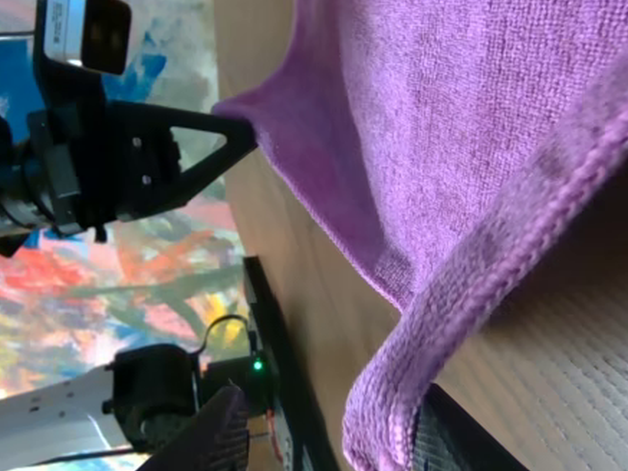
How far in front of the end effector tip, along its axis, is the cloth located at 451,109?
9.1 cm

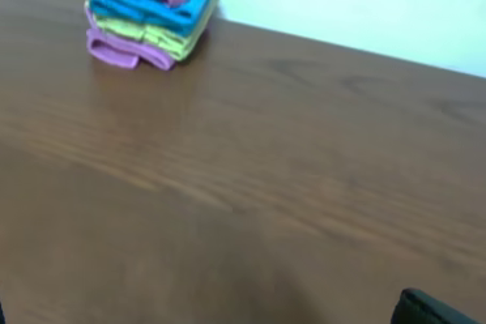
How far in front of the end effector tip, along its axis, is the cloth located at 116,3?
40.7 cm

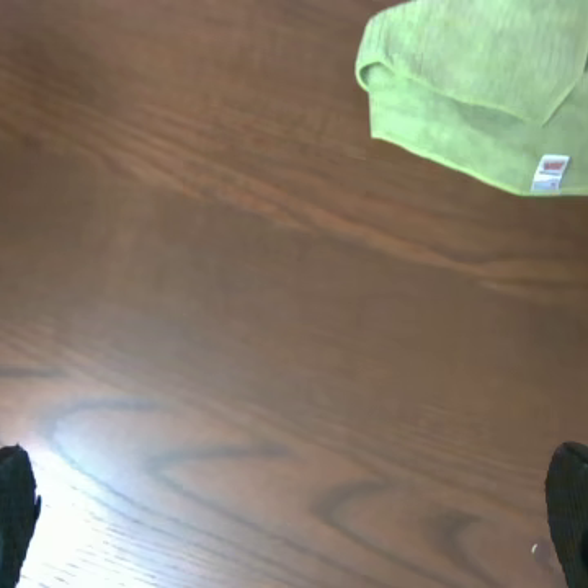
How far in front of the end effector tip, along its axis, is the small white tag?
38.3 cm

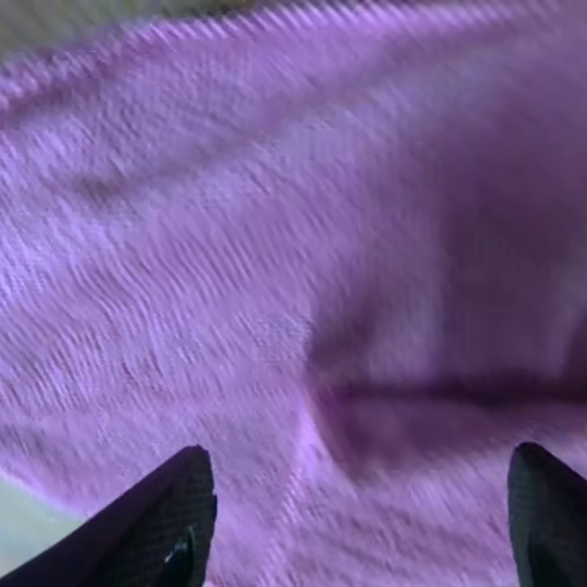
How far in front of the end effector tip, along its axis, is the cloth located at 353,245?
4.5 cm

